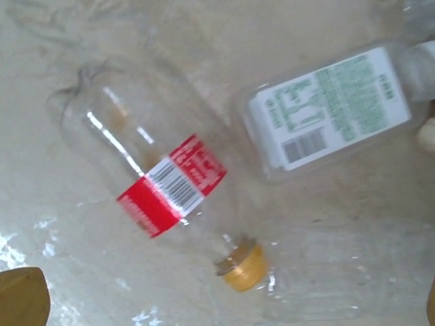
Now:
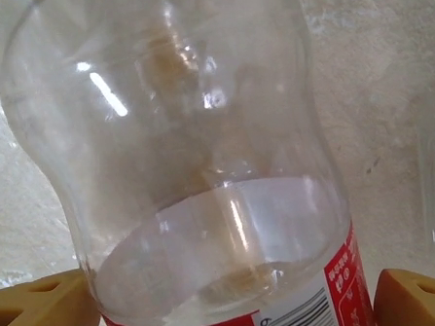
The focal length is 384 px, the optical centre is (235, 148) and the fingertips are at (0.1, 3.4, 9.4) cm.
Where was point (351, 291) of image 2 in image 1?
[189, 162]
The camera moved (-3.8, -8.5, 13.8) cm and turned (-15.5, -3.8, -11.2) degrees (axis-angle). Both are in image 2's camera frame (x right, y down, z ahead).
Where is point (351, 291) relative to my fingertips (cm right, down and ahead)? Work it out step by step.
In image 1: (189, 162)
Lens distortion: small
Corrected for the turn = (189, 162) rotated by (15.5, 3.8, 11.2) degrees = (222, 50)
Disparity in y = 50 - 291 = -241 px
Pixels from centre = 50 - 148 = -98 px
Depth = (focal length · move down - pixels from centre · move ahead) / disparity = (384 · (-8.5) - (-98) · 13.8) / (-241) = (-3264 - (-1352.4)) / (-241) = -1911.6 / (-241) = 7.9 cm
Right of the camera = (x - centre x) · depth / focal length = (351 - 235) · 7.9 / 384 = 2.4 cm
Down from the camera = (y - centre y) · depth / focal length = (291 - 148) · 7.9 / 384 = 2.9 cm
Offset = (right, down, depth) - fingertips = (2.4, 2.9, 7.9) - (0.1, 3.4, 9.4) = (2.3, -0.5, -1.5) cm
Would the fingertips close on that exact spot? maybe
